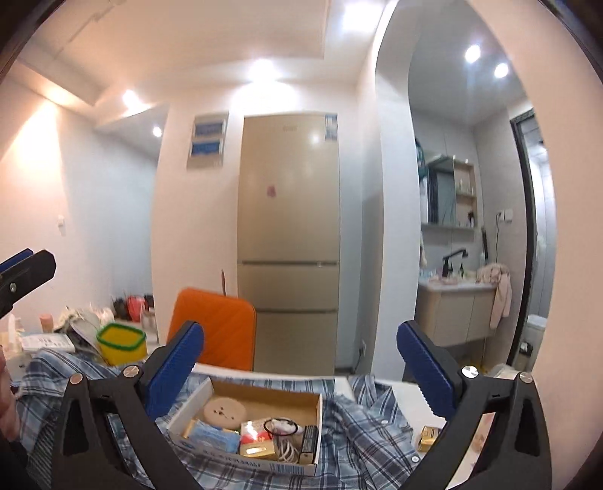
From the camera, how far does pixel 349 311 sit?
168.1 cm

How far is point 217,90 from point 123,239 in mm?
2341

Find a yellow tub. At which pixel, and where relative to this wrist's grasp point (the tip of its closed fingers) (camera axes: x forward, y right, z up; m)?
(121,345), offset (0.269, -0.433, -0.183)

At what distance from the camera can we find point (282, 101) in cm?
158.8

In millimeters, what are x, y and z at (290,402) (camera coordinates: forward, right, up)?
(399, -22, -300)

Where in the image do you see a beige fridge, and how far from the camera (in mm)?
(288,226), 1134 mm

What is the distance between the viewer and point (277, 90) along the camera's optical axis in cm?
158.0

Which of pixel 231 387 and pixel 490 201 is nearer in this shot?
pixel 231 387

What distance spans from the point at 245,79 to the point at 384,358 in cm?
236.8

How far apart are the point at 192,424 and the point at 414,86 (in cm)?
224.1

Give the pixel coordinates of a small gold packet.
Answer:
(430,437)

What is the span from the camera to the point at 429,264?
64.44 inches

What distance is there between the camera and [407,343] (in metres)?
0.095

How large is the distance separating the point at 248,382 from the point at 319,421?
22.5 centimetres

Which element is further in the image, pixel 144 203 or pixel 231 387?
pixel 144 203

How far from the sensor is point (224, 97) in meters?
1.580

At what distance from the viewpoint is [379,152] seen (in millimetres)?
1225

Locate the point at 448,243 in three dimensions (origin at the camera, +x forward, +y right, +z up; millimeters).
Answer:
(1633, 1213, 88)

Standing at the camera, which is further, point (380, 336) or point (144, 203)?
point (144, 203)

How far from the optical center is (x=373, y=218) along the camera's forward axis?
1389 millimetres
